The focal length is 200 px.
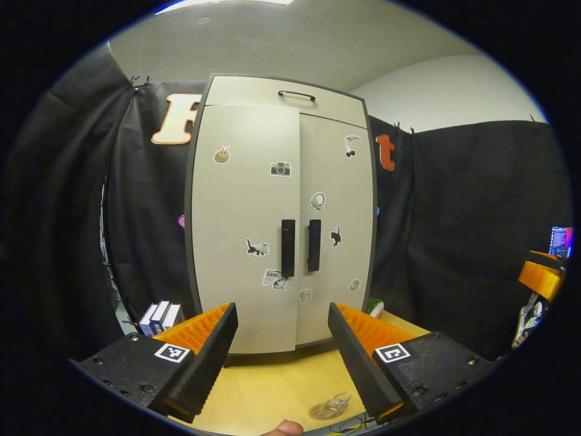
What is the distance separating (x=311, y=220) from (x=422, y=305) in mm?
1441

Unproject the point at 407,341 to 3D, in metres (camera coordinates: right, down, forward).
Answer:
(0.063, 0.073, 0.068)

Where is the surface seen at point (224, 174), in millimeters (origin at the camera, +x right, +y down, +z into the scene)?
(-145, -110, 399)

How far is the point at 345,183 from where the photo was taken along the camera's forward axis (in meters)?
0.515

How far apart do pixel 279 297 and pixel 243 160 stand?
0.373 m

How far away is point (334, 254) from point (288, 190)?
0.236 m

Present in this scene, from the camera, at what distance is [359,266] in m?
0.542

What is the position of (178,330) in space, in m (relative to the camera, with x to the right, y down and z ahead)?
(-0.069, 0.079, 0.085)

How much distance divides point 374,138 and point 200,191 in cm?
110.5

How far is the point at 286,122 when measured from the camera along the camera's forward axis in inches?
15.73

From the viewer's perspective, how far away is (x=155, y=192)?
0.642m

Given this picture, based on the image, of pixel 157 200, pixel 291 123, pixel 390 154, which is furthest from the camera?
pixel 390 154

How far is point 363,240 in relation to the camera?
54.0 centimetres

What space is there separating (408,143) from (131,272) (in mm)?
1848

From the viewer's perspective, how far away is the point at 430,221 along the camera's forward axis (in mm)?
1125

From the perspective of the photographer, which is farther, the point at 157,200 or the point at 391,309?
the point at 391,309

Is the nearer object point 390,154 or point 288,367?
point 288,367

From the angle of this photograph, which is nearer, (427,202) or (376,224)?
(376,224)

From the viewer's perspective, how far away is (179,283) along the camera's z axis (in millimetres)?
698

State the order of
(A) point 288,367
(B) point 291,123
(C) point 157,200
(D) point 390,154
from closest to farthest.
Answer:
(B) point 291,123 < (A) point 288,367 < (C) point 157,200 < (D) point 390,154

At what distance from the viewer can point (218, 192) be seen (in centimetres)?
39.9

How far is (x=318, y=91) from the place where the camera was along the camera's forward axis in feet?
1.616

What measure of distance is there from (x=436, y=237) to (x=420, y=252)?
0.185 m
